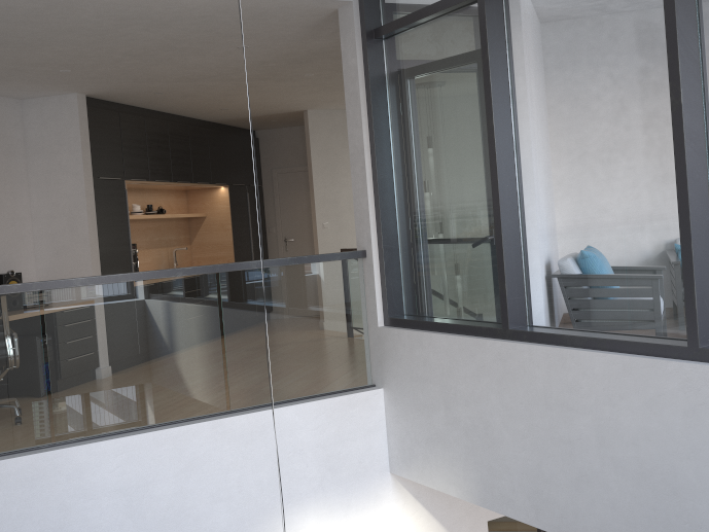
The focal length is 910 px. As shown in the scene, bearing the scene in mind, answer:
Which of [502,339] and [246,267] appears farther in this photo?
[246,267]

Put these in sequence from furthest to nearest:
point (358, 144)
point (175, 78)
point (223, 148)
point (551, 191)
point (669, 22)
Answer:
1. point (223, 148)
2. point (175, 78)
3. point (358, 144)
4. point (551, 191)
5. point (669, 22)

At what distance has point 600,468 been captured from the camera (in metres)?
4.24

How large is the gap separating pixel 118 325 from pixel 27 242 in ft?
13.1

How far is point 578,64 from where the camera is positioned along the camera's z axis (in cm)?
434

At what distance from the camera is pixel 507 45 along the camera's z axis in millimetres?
4781

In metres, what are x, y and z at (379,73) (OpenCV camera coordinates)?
(0.16, -1.24, 5.84)

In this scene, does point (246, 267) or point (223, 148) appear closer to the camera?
point (246, 267)

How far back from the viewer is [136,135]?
963cm

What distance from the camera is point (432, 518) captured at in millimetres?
6119

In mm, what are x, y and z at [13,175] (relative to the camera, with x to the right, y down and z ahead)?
(-3175, -847, 8588)

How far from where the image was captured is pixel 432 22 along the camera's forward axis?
17.6 feet

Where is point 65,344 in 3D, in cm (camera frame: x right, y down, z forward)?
(-158, 43, 506)

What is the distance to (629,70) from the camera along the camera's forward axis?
13.3ft

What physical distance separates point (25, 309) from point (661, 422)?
3.29 meters

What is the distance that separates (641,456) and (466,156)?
6.51 feet

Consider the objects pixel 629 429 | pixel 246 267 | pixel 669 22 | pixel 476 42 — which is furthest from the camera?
pixel 246 267

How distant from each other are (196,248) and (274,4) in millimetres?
6622

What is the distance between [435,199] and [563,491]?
1.90 m

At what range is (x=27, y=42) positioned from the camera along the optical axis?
20.8 feet

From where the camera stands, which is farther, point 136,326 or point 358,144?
point 358,144

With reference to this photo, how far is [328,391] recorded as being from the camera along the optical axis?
5.85 metres

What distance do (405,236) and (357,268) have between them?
1.28 ft
